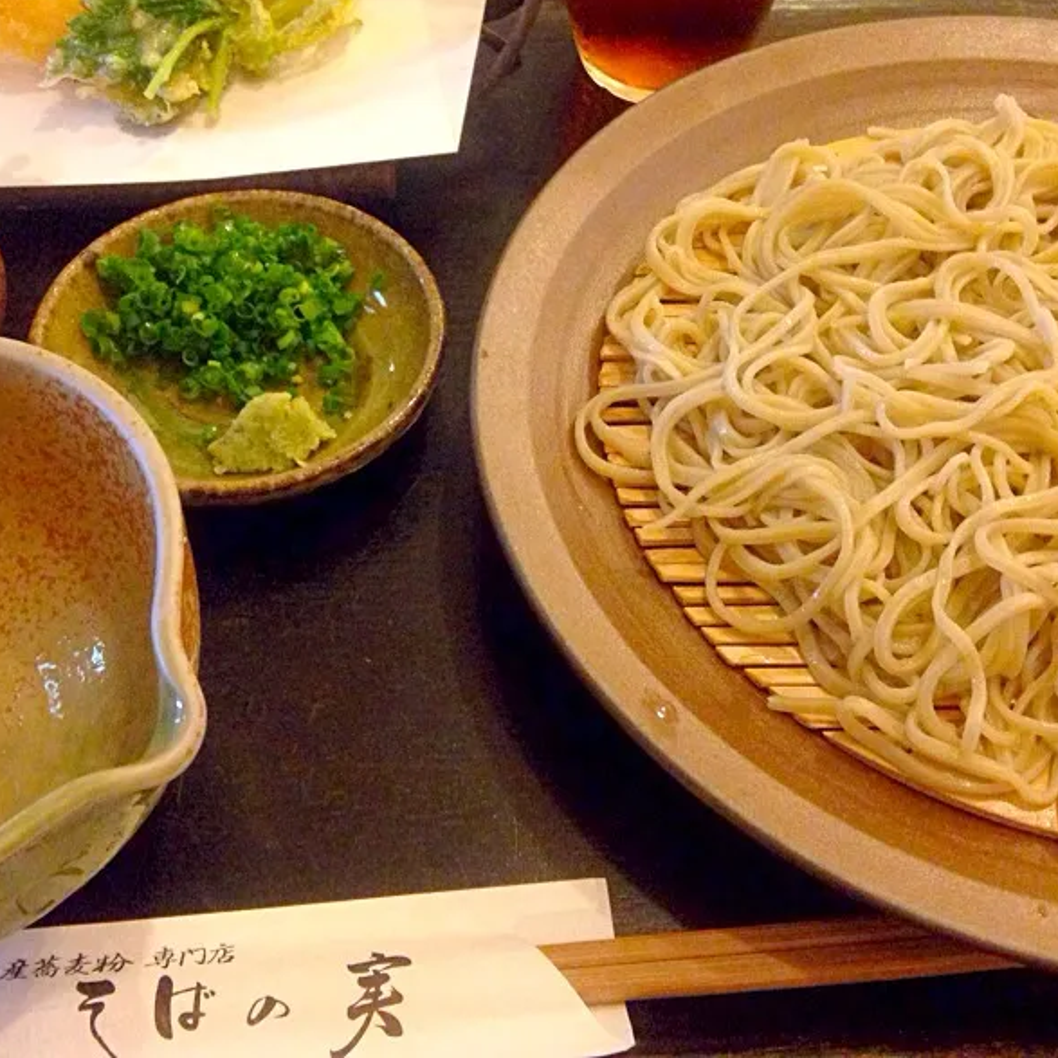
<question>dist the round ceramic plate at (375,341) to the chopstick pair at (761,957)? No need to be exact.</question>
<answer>17 cm</answer>
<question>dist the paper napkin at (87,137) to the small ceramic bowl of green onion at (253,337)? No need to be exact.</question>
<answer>9 cm</answer>
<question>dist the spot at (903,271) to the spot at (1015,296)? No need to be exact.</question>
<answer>3 cm</answer>
